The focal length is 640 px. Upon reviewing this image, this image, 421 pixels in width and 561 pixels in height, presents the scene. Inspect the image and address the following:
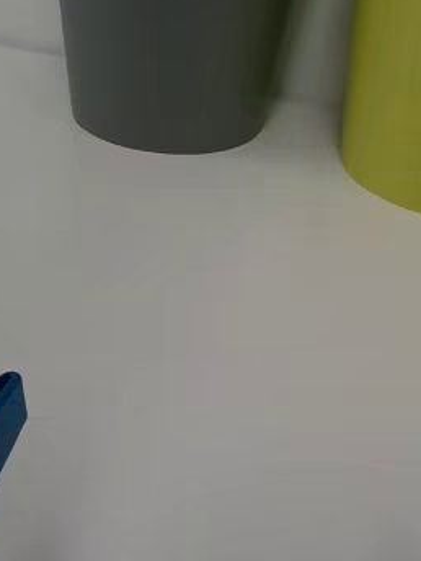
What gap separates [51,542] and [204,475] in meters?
0.056

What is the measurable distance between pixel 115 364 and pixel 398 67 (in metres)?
0.251

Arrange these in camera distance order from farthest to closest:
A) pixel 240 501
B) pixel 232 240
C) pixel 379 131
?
pixel 379 131 → pixel 232 240 → pixel 240 501

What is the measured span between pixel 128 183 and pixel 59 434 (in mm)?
208

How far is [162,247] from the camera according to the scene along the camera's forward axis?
1.201 ft

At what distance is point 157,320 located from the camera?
12.38 inches

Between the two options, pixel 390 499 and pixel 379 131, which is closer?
pixel 390 499

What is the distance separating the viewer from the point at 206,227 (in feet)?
1.268

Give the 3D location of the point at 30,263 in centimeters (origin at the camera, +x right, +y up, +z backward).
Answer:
(-9.3, 1.0, -34.3)

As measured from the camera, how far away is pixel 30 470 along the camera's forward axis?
9.55 inches

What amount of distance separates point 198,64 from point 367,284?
192mm

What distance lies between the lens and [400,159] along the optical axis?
0.414 metres

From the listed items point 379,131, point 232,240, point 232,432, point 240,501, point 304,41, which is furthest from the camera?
point 304,41

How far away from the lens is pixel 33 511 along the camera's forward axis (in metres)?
0.231

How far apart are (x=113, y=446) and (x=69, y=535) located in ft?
0.124

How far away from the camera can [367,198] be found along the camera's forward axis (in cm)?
43.8

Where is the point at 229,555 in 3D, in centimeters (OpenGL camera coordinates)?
(0.7, -8.9, -22.2)

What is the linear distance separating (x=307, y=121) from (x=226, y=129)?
0.356 ft

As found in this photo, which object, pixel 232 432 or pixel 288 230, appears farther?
pixel 288 230

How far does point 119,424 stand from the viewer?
0.262m

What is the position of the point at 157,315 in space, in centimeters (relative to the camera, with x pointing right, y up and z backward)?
(-2.5, -1.6, -31.8)

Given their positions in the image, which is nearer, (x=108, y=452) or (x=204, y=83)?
(x=108, y=452)

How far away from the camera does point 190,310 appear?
0.322m
